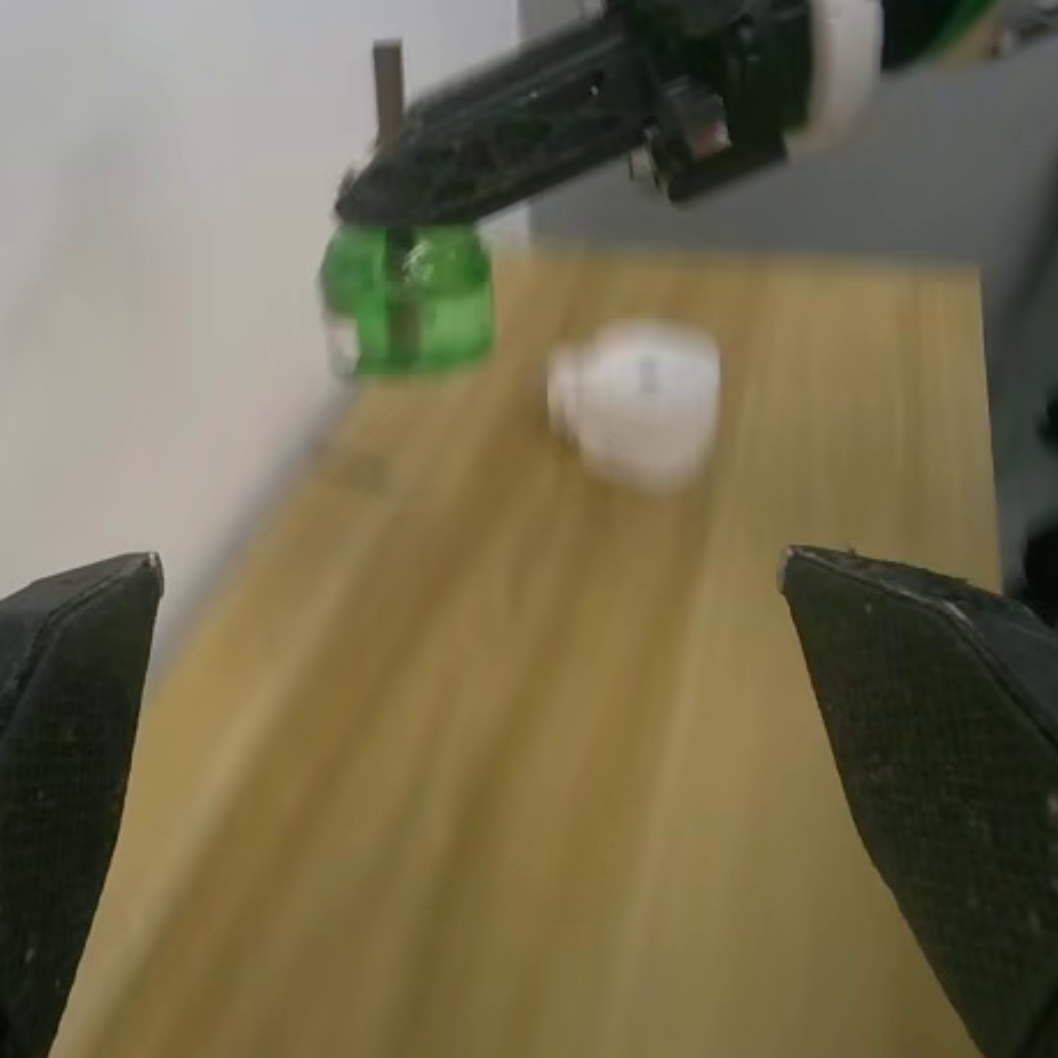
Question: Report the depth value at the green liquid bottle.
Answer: 21.6 centimetres

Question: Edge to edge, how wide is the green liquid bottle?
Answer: 4.1 centimetres

